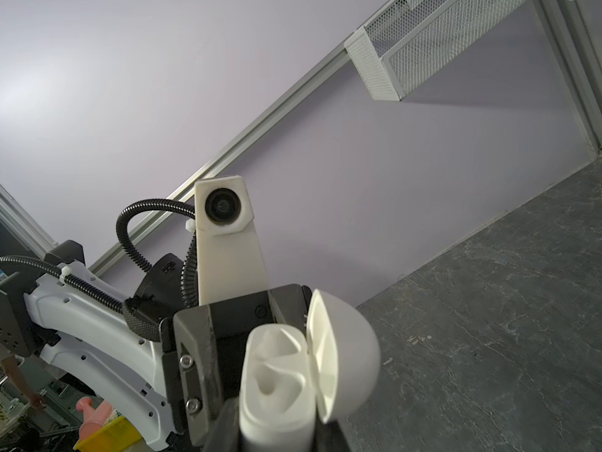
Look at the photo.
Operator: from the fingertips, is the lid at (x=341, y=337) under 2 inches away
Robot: yes
